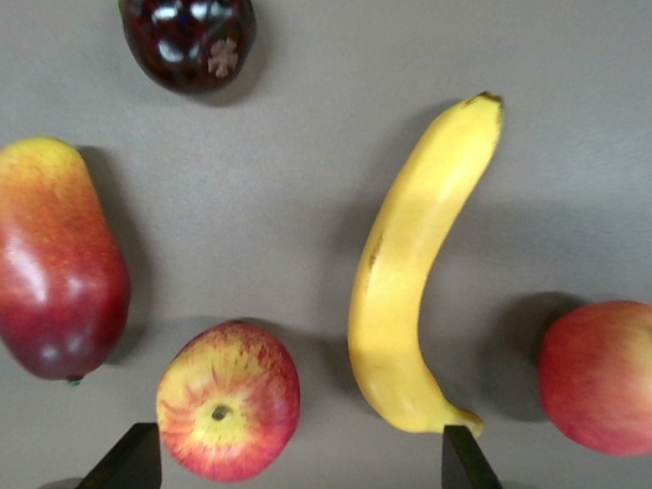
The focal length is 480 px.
**From the camera, how far is the point at column 511, row 209? No need to be exact.**
0.27m

**Which is further off, the point at column 252, row 380 or the point at column 410, row 85?**
the point at column 410, row 85

**depth of the apple at column 228, row 401
No need to be exact.**
0.22m

**Is the banana at column 408, row 277 further away from the camera than the point at column 476, row 477? (yes/no)**
yes

**Which one is less deep in the scene, the point at column 570, row 8 or the point at column 158, row 57?**
the point at column 158, row 57

